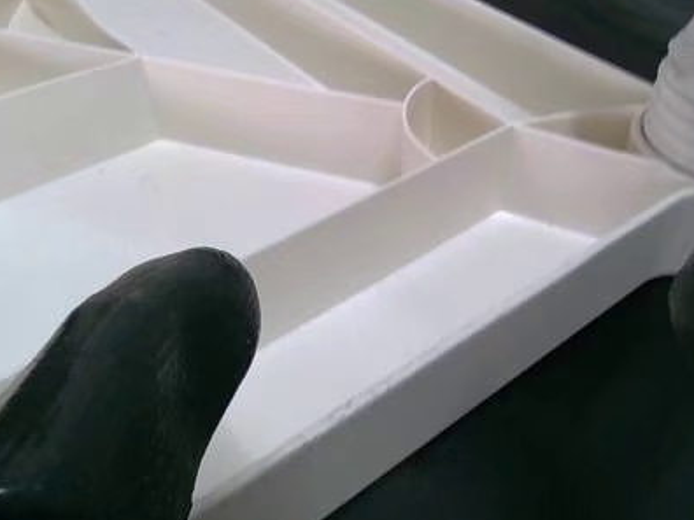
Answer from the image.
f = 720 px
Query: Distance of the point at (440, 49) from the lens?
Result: Roughly 27 cm.
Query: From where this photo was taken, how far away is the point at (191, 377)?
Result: Roughly 8 cm.
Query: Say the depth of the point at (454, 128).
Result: Depth: 21 cm.
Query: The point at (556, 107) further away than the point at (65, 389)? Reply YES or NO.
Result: YES.
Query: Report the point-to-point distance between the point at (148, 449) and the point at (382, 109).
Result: My estimate is 15 cm.
